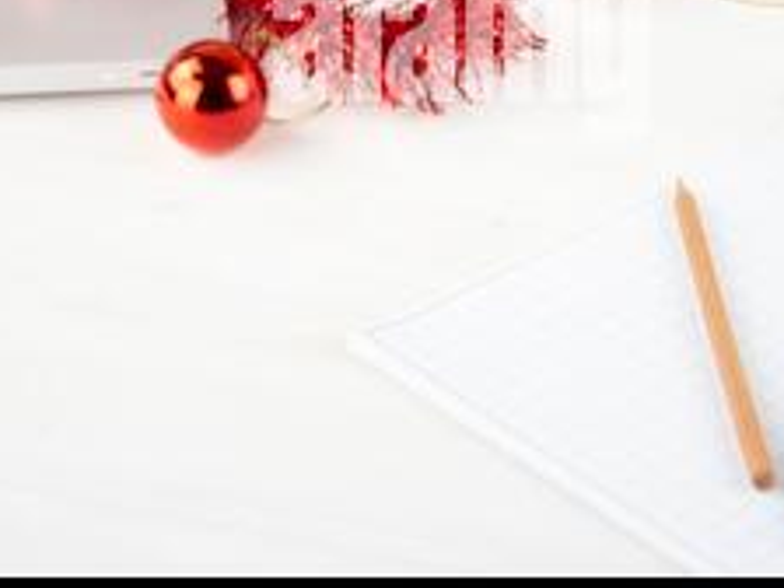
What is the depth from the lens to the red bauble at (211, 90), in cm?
86.7
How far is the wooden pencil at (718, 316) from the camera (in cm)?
76.2
